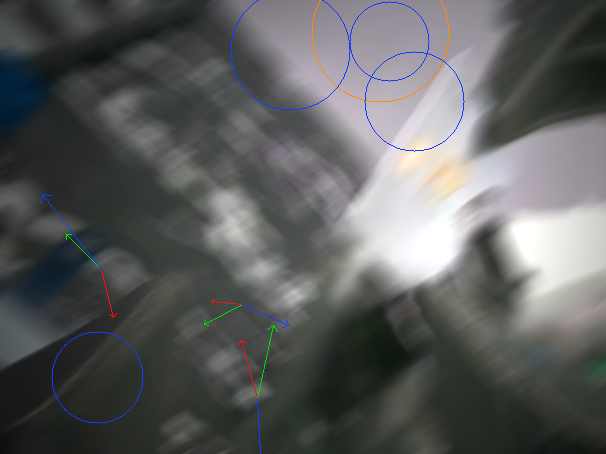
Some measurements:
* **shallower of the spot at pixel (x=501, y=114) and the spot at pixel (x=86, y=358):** The spot at pixel (x=86, y=358).
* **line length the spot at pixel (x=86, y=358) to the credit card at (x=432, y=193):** 13.1 cm.
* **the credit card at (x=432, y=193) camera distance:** 20.6 cm.
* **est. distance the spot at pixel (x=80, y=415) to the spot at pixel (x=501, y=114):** 15.9 cm.
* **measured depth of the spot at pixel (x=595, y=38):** 22.3 cm.
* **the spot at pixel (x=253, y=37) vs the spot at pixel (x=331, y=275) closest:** The spot at pixel (x=331, y=275).
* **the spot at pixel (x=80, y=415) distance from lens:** 8.4 cm.
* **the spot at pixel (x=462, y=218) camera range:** 22.4 cm.
